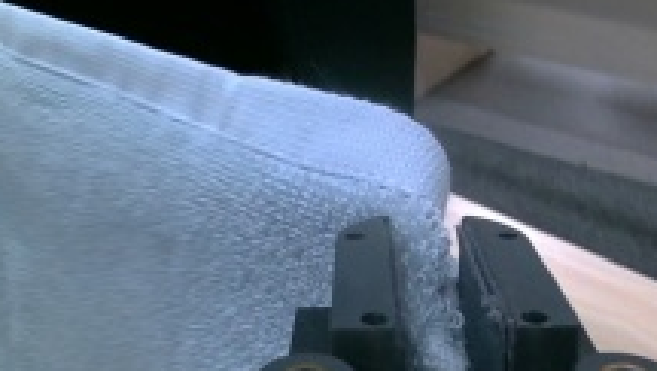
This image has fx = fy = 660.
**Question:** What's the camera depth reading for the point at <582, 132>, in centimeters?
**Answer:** 170 centimeters

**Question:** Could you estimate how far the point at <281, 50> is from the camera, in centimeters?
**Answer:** 133 centimeters

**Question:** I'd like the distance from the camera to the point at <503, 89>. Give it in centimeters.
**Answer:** 198 centimeters

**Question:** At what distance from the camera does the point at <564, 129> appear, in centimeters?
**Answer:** 174 centimeters

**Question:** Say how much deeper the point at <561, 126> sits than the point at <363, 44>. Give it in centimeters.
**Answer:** 35 centimeters

